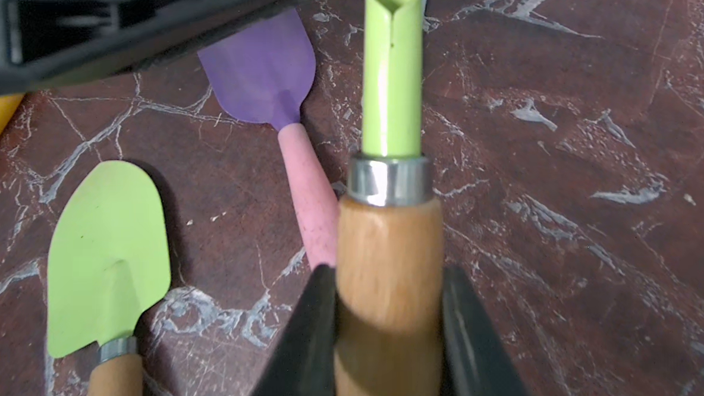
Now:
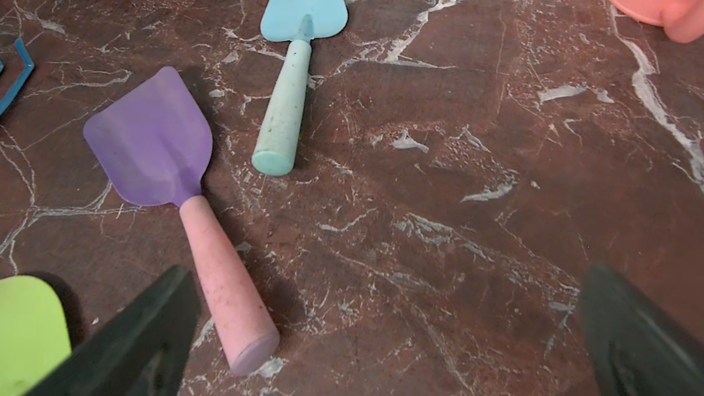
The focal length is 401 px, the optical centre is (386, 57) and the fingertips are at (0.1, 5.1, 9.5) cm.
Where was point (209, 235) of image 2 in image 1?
[308, 169]
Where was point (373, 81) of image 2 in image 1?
[497, 36]
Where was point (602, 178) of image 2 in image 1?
out of view
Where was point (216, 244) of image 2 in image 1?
[315, 180]
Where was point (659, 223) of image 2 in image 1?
out of view
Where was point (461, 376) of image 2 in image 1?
[571, 391]
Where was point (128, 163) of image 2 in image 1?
[229, 73]
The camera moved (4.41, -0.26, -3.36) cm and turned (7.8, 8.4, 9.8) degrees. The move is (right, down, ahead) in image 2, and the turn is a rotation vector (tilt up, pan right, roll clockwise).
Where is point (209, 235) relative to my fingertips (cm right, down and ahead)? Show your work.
Same point in image 1: (308, 169)
Lens distortion: small
Corrected for the turn = (308, 169) rotated by (-7.8, -8.4, -9.8) degrees = (266, 254)
Parallax in x = 266 - 209 = 57 px
Pixels from centre = 266 - 386 = -120 px
Depth = (focal length * move right - pixels from centre * move ahead) / parallax = (401 * 4.41 - (-120) * (-3.36)) / 57 = (1768.41 - 403.2) / 57 = 1365.21 / 57 = 24.0 cm
Right of the camera ≈ -10.6 cm
Down from the camera ≈ 10.0 cm
Offset = (right, down, depth) - fingertips = (-10.6, 10.0, 24.0) - (0.1, 5.1, 9.5) = (-10.7, 4.9, 14.5) cm
Would closing now pinch that exact spot? no
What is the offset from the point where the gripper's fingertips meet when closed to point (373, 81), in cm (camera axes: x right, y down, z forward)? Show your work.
Same point in image 1: (497, 36)
Lens distortion: small
Corrected for the turn = (497, 36) rotated by (-7.8, -8.4, -9.8) degrees = (435, 77)
Parallax in x = 435 - 373 = 62 px
Pixels from centre = 435 - 386 = 49 px
Depth = (focal length * move right - pixels from centre * move ahead) / parallax = (401 * 4.41 - 49 * (-3.36)) / 62 = (1768.41 - (-164.64)) / 62 = 1933.05 / 62 = 31.2 cm
Right of the camera ≈ -1.0 cm
Down from the camera ≈ 1.7 cm
Offset = (right, down, depth) - fingertips = (-1.0, 1.7, 31.2) - (0.1, 5.1, 9.5) = (-1.1, -3.4, 21.7) cm
Would closing now pinch that exact spot? no
